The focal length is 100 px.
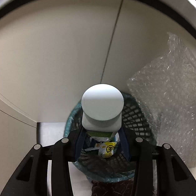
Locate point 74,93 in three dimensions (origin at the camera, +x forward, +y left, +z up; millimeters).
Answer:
(305, 77, 14)

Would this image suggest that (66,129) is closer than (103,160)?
Yes

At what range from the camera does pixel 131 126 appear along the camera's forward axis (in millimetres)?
370

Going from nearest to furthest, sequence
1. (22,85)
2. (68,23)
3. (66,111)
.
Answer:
(68,23)
(22,85)
(66,111)

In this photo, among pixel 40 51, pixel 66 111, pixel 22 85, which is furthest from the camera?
pixel 66 111

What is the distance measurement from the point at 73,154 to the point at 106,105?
0.045 metres

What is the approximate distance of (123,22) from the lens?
0.377ft

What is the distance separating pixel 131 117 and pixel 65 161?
340 mm

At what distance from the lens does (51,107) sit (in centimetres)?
39.4

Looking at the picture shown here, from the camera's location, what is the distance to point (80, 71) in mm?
218

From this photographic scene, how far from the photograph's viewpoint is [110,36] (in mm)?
141

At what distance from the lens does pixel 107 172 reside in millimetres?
210

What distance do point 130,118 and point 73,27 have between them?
35.1 centimetres

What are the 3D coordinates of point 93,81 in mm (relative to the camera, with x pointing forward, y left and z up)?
(259, 13, 45)

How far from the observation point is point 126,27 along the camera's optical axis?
124 millimetres

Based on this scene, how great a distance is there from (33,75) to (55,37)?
12.5cm

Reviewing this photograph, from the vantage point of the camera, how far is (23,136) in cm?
40.5

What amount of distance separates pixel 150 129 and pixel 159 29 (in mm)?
287

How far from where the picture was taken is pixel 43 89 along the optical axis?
26.1 cm

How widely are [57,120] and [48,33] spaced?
57.3cm

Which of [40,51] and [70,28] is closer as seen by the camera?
[70,28]

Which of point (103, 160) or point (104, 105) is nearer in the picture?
point (104, 105)

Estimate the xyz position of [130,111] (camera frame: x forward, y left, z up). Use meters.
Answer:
(0.343, -0.121, -0.049)
